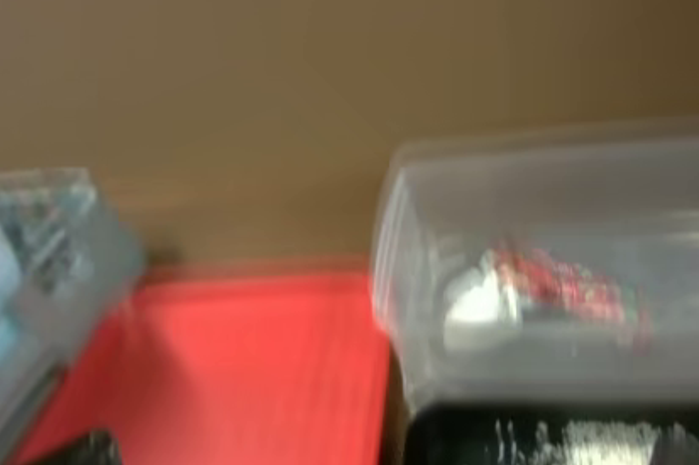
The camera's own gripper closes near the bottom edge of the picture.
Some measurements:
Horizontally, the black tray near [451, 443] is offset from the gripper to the right.
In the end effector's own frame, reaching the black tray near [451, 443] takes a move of 0.046 m to the right, 0.211 m down and 0.224 m forward.
